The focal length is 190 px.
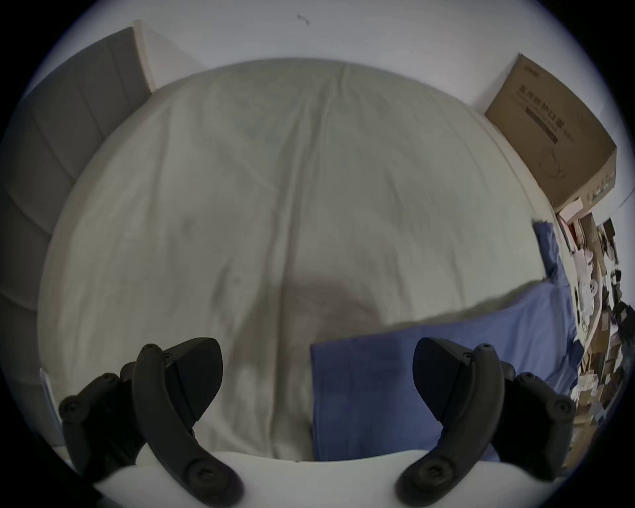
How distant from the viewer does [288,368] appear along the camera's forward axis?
0.103 meters

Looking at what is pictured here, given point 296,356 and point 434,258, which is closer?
point 296,356

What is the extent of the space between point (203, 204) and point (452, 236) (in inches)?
9.28

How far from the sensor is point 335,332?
0.376 ft

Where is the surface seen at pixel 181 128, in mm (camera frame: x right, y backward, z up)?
(-212, -197, 198)

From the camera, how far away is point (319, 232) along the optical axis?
0.142 metres

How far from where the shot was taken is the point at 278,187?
15.7 centimetres

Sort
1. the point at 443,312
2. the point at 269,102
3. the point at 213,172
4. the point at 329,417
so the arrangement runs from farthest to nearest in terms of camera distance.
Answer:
1. the point at 269,102
2. the point at 213,172
3. the point at 443,312
4. the point at 329,417

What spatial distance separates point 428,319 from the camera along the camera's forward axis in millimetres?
122

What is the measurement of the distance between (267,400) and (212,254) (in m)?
0.110

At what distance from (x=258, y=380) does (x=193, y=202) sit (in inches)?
6.13

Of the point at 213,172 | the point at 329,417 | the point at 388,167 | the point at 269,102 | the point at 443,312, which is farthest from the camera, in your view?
the point at 269,102

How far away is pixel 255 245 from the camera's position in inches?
5.27

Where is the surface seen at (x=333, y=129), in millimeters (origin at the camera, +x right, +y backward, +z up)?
(20, -202, 157)

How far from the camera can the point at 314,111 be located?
220 millimetres

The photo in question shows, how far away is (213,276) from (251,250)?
3.4 cm

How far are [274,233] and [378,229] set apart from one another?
8.3 centimetres

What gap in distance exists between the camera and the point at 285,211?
0.147m

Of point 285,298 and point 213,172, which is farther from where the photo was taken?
point 213,172

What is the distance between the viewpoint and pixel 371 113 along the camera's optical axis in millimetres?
236

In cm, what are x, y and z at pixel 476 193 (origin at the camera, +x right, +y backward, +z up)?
(21.8, -19.0, 8.4)

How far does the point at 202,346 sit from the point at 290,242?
9.1 cm

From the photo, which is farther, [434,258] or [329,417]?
[434,258]
